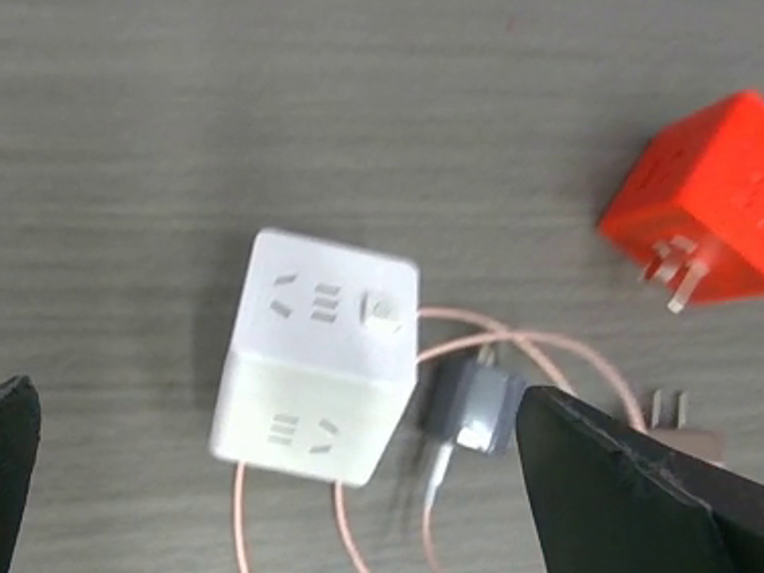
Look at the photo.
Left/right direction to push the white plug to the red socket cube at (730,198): right.
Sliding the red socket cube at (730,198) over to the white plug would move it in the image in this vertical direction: down.
